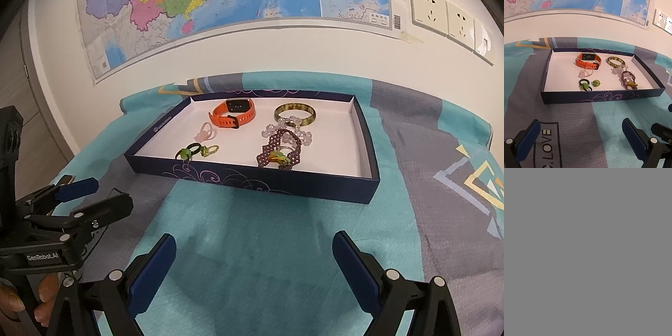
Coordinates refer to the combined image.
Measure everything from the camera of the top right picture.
Prompt: What's the depth to the shallow dark blue box at (x=603, y=96)? Answer in centimeters.
Response: 18.1

Prompt: Does the surface at (x=625, y=101) or the surface at (x=654, y=37) sit farther from the camera?
Response: surface at (x=654, y=37)

Prompt: Can you tell me whether the surface at (x=507, y=74) or the surface at (x=528, y=32) is closer to the camera?
Response: surface at (x=507, y=74)

Prompt: depth from camera for the surface at (x=512, y=114)
Answer in centimeters.
Response: 13.6

Prompt: What is the depth value of the surface at (x=594, y=27)? Answer in centimeters.
Response: 34.0

Prompt: What's the camera's distance to the surface at (x=581, y=60)? Answer in centimeters.
Response: 29.8

